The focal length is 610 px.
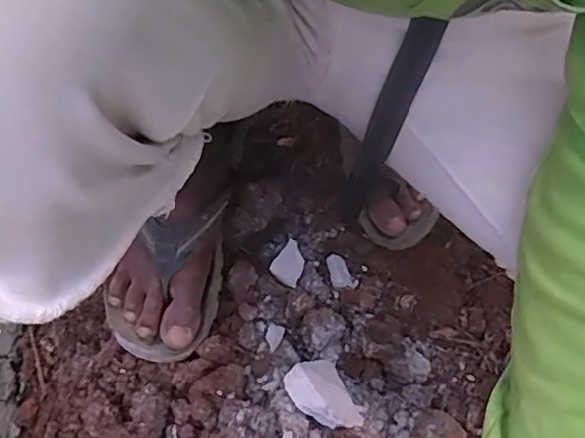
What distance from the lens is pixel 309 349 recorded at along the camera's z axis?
0.612 metres

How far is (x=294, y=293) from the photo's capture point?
2.087 feet

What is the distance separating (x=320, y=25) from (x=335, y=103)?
0.082 m

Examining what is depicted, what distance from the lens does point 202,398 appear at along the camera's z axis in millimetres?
521

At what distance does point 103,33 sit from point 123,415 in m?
0.450

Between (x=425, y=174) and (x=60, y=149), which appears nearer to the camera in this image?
(x=60, y=149)

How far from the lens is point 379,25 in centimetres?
39.0

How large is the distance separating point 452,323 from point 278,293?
0.653ft

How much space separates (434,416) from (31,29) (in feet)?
1.760

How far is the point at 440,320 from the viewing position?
26.38 inches

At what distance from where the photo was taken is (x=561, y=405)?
1.051 feet

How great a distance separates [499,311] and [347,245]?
185 mm

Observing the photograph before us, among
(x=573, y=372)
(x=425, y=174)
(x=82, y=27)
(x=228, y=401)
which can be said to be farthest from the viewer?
(x=228, y=401)

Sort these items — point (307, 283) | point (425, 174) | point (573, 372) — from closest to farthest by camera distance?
point (573, 372) → point (425, 174) → point (307, 283)

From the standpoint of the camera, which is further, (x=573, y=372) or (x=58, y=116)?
(x=573, y=372)

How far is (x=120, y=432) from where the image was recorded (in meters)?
0.546

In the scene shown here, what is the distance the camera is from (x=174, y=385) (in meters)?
0.559

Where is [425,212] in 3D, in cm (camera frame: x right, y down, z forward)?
(15.1, -0.7, 68.9)

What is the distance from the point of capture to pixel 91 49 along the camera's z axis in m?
0.184

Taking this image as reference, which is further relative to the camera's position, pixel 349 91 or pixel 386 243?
pixel 386 243

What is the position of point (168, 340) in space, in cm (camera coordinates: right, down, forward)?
(-11.2, 10.9, 54.9)

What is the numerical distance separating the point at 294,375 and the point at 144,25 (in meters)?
0.394

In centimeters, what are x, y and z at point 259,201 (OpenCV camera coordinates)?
(-3.4, -1.8, 62.0)
